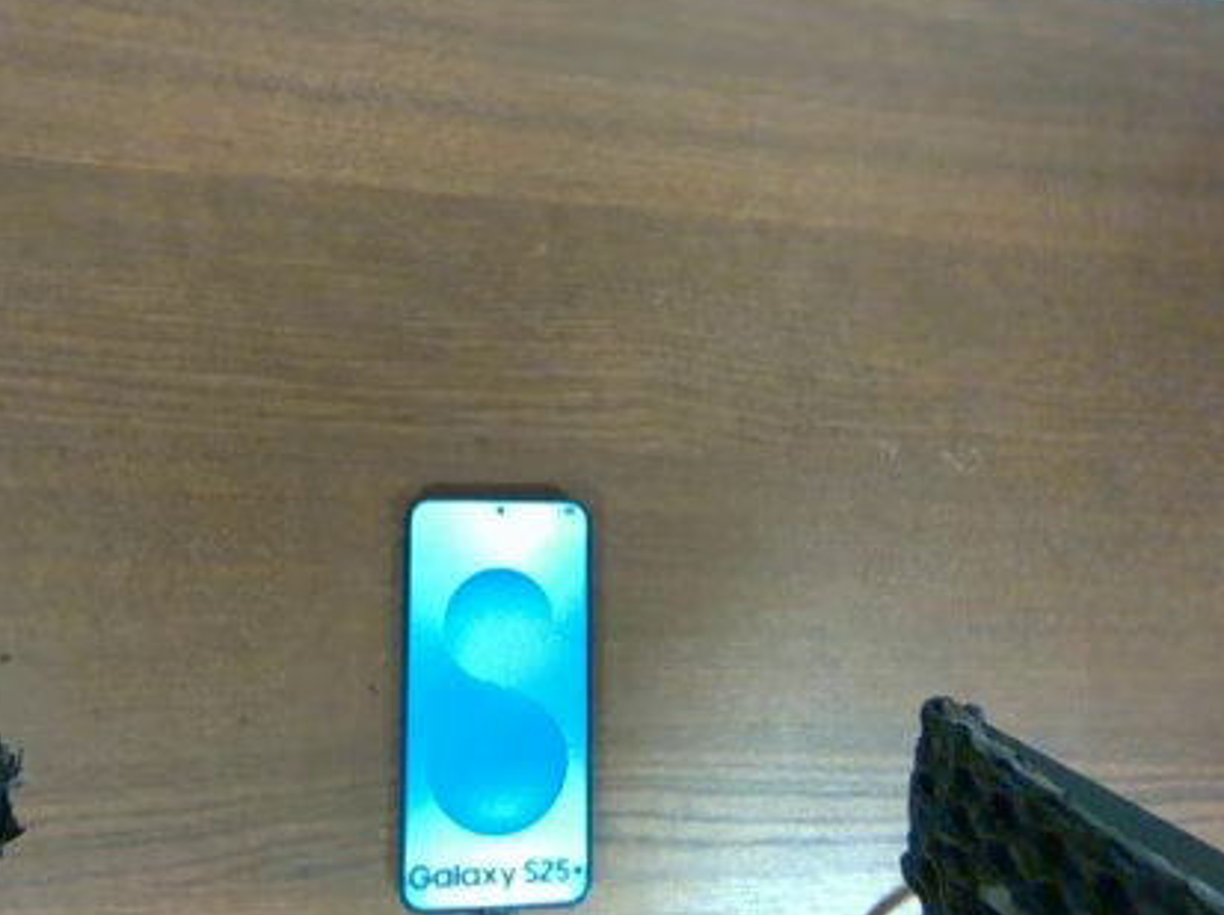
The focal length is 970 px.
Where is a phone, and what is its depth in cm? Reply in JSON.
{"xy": [496, 697], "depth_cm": 37.7}
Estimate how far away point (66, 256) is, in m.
0.37
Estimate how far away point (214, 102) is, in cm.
39.4
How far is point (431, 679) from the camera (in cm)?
37.4
